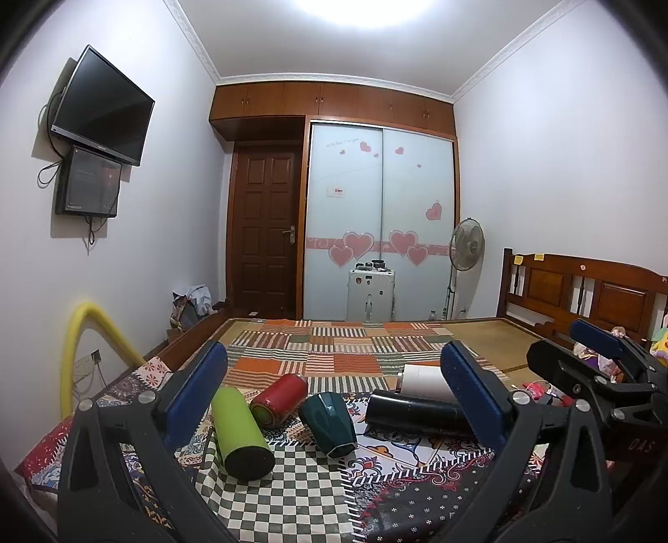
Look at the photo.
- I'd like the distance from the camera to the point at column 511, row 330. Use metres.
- 1.334 m
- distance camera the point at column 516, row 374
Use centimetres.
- 79.0 cm
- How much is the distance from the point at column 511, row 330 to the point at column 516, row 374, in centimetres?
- 67.1 cm
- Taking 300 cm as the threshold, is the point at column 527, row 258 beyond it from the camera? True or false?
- false
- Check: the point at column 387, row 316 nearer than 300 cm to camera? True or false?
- true
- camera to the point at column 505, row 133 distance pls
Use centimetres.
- 146.3 cm
